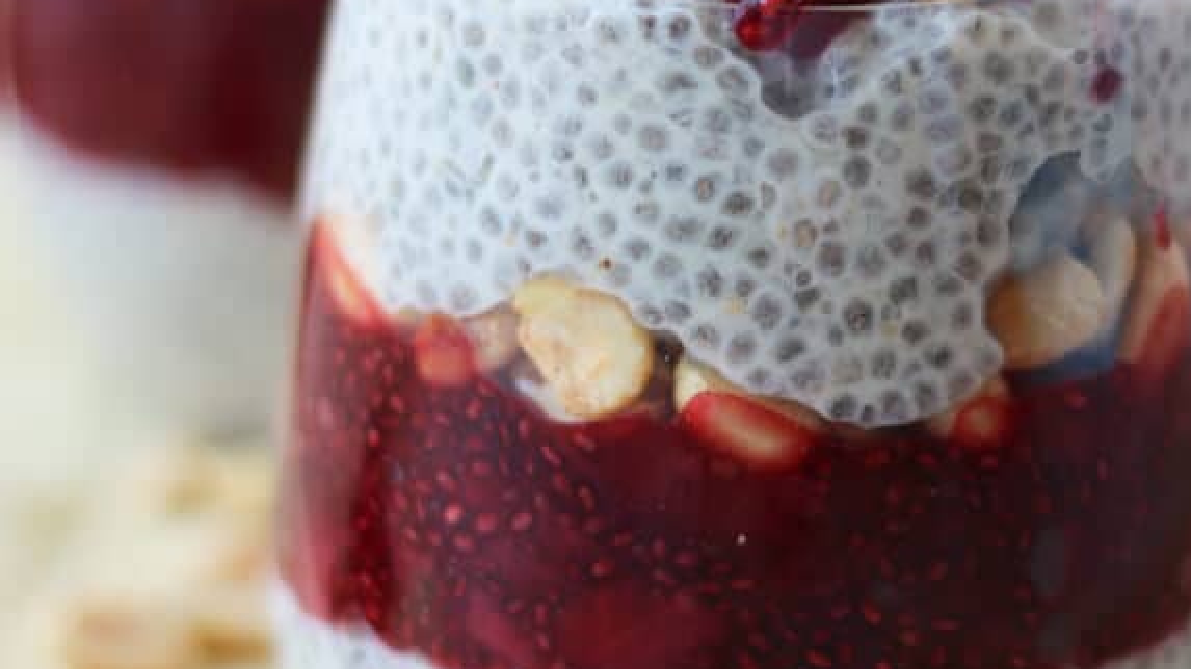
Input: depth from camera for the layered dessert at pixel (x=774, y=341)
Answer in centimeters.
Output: 36.0 centimeters
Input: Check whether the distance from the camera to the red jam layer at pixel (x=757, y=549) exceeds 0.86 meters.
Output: no
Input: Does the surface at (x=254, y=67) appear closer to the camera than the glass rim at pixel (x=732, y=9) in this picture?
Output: no
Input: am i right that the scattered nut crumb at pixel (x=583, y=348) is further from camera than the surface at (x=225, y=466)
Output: no
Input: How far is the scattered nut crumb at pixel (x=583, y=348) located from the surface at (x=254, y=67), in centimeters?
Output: 12.4 centimeters
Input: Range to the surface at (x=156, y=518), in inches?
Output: 19.2 inches
